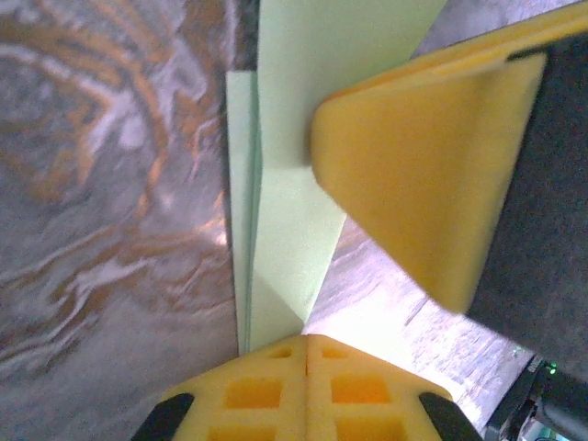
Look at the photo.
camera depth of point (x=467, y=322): 0.182 m
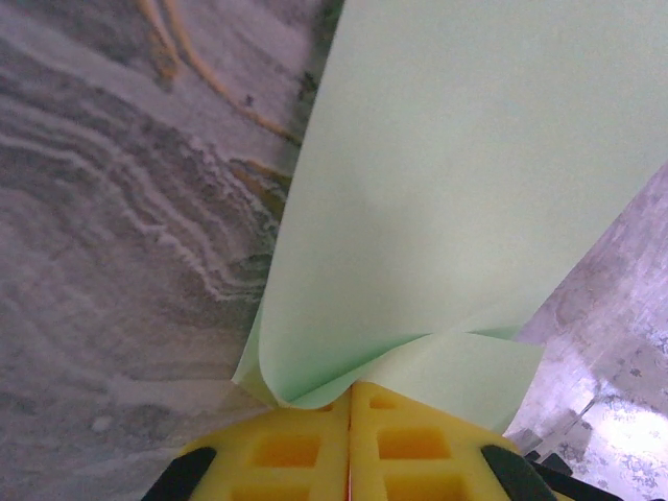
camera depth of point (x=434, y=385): 0.113 m
